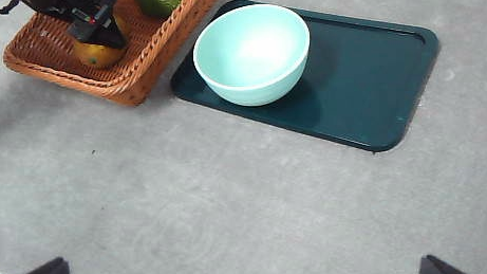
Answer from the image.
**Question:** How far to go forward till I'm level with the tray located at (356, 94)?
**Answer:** About 37.6 cm.

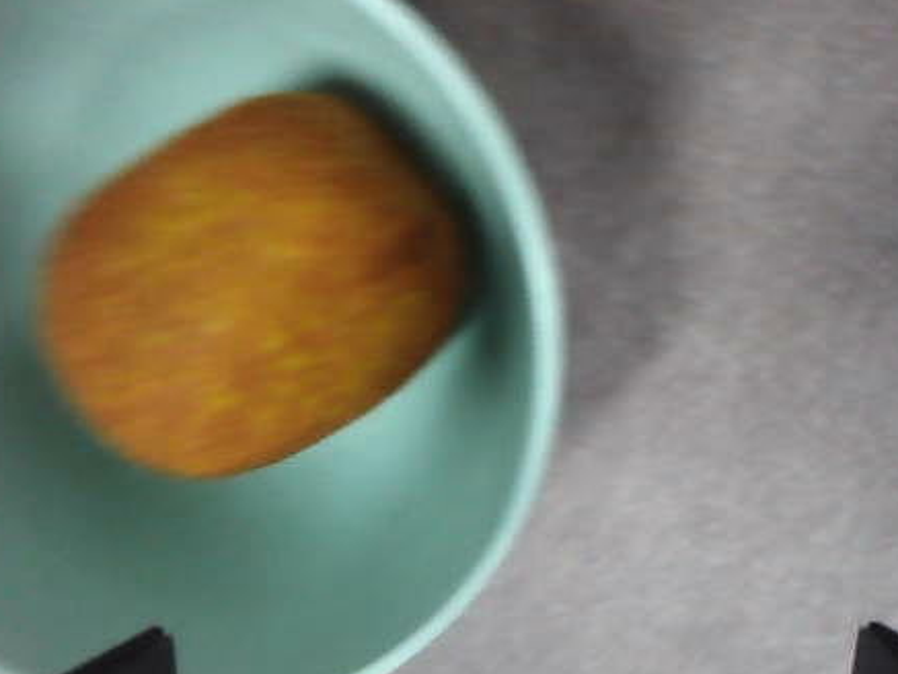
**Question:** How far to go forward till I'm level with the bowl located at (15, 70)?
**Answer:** About 5.6 cm.

